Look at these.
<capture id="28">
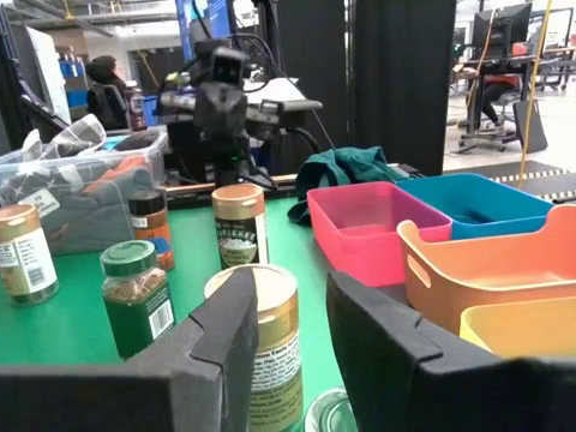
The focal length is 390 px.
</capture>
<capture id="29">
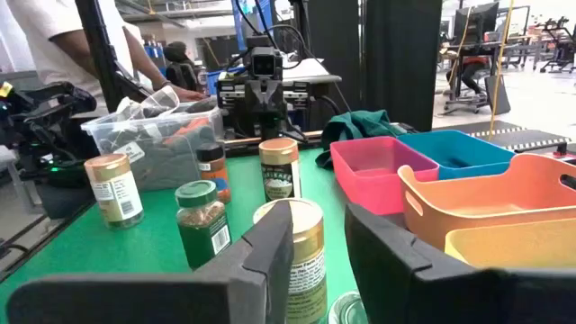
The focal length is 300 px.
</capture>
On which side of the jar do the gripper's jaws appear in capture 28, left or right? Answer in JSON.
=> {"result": "right"}
